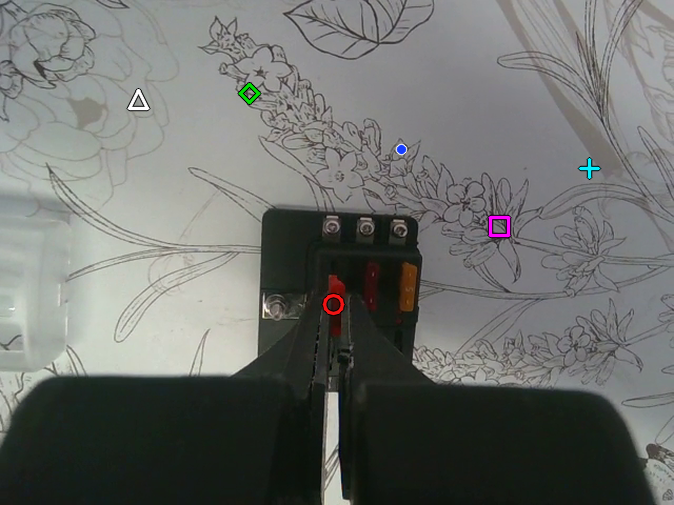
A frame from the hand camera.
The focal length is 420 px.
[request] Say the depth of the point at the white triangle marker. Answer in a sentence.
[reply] The range from the camera to the point at the white triangle marker is 6.6 inches.
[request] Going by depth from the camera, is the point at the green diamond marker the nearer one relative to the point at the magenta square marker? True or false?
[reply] true
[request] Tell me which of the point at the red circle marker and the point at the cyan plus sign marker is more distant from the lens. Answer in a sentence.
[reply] For the point at the red circle marker versus the point at the cyan plus sign marker, the deeper object is the point at the cyan plus sign marker.
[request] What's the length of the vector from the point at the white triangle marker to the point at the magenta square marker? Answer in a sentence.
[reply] The estimated distance from the point at the magenta square marker to the point at the white triangle marker is 6.7 inches.
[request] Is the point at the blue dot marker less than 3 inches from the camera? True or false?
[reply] false
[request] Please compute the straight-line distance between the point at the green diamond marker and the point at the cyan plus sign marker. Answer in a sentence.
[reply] The distance separating the point at the green diamond marker and the point at the cyan plus sign marker is roughly 6.5 inches.
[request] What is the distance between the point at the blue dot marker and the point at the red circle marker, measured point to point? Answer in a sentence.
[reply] A straight line from the point at the blue dot marker to the point at the red circle marker would be 3.5 inches long.
